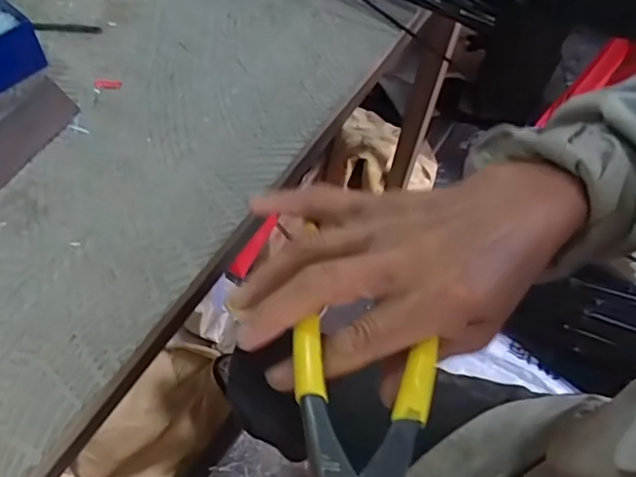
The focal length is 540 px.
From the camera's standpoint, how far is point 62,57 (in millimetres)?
459

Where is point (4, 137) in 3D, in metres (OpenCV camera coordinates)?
(-0.239, -0.077, 0.381)

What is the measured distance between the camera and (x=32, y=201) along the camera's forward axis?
0.372m

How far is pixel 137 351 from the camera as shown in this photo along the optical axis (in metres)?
0.319

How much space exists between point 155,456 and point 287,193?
806 mm

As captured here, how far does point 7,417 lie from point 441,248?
25.8 centimetres

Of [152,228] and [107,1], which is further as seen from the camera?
[107,1]

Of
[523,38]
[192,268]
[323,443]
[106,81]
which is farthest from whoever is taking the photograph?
[523,38]

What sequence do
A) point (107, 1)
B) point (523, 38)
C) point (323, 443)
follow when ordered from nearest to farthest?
point (323, 443)
point (107, 1)
point (523, 38)

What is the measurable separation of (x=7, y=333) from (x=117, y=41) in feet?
0.933

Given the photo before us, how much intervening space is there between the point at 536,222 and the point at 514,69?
3.758 feet

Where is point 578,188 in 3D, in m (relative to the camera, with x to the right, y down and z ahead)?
(0.127, -0.024, 0.287)

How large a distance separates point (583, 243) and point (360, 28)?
0.961ft

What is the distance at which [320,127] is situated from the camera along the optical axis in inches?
16.88

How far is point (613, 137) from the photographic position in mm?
312

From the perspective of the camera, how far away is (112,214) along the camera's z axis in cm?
37.0

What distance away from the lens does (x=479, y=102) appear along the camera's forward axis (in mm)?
1370

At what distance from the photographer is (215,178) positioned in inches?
15.56

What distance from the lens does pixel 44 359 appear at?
31.1 cm

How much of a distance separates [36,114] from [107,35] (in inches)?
4.70

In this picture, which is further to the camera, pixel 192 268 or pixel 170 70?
pixel 170 70

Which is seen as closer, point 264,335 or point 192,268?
point 264,335

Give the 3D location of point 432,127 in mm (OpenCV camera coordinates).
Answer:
(278, -277, 1397)
